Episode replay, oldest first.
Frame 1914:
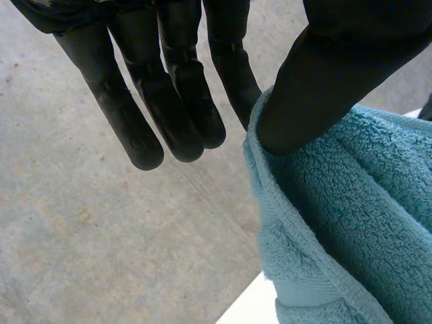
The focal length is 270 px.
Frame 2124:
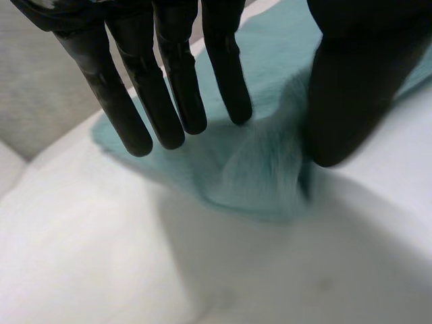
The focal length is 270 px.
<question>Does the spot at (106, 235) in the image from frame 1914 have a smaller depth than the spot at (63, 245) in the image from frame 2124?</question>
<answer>nope</answer>
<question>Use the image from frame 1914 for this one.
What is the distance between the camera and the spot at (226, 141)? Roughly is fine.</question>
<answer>roughly 73 cm</answer>
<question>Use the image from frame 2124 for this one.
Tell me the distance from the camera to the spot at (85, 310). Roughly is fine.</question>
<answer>roughly 15 cm</answer>
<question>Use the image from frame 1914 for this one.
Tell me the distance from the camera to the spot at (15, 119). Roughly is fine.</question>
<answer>roughly 62 cm</answer>
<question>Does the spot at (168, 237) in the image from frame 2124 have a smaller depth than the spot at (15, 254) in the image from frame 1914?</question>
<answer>yep</answer>
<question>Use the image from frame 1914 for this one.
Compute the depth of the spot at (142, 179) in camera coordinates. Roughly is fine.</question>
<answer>roughly 67 cm</answer>
